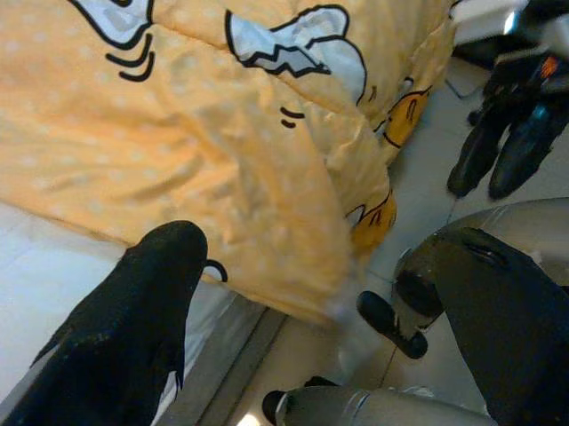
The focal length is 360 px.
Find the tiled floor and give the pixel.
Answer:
[418, 203]

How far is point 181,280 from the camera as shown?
8.5 cm

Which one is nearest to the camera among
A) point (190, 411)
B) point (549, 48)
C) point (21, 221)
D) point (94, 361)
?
point (94, 361)

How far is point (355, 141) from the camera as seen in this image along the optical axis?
40.2 centimetres

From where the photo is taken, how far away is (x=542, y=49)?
25.0 centimetres

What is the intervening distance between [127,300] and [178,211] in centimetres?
24.9

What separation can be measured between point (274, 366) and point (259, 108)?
64.6 centimetres

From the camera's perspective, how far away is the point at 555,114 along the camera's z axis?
10.13 inches

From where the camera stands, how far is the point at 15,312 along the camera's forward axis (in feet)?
0.868

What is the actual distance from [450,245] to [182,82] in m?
0.281

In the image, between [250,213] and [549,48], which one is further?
[250,213]

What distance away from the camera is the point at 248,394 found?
0.784 meters

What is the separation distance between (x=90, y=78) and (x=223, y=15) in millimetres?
131

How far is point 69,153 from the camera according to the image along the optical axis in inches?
11.91

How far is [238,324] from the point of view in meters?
0.458

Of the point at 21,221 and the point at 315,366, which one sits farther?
the point at 315,366

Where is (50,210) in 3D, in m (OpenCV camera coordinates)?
(-0.187, -0.005, 0.282)

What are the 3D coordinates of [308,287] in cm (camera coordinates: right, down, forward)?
(2.1, 8.0, 40.6)
